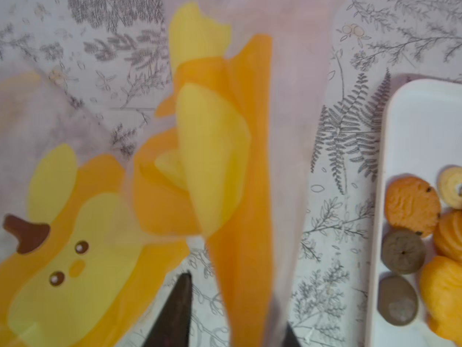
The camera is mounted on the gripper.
Q1. Determine whether the white tray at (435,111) is positioned to the right of the gripper in the frame. Write 1 for yes and 0 for no.
A1. 1

Q2. Is the ziploc bag at (1,173) right of the gripper or left of it? Tell me briefly.
A2. Pretty sure it's left.

Q3. How far is the ziploc bag at (1,173) from me, looking through this camera, in meters? Tell me briefly.
A3. Around 0.205 metres.

Q4. How far ahead, along the approach direction, is the white tray from the gripper fingers, in meters? Tell me briefly.
A4. Estimated 0.124 metres.

